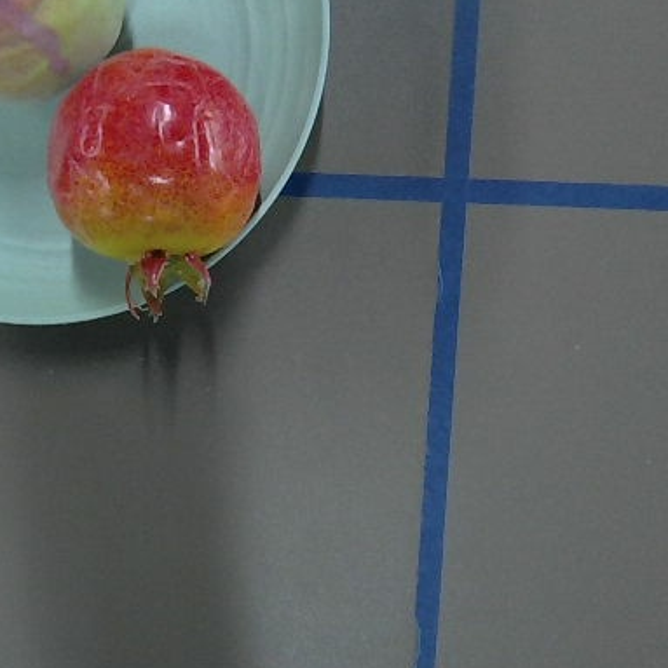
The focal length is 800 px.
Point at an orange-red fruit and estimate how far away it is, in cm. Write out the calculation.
Location: (156, 154)
Opposite edges: (89, 75), (221, 248)
Size in pixels = √((221 - 89)² + (248 - 75)²) = 218 px
Actual size ≈ 7.6 cm
Distance = focal length · actual size / size in pixels = 800 · 7.6 / 218 = 27.9 cm
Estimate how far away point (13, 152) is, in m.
0.342
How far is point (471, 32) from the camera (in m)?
0.332
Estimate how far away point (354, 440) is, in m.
0.345
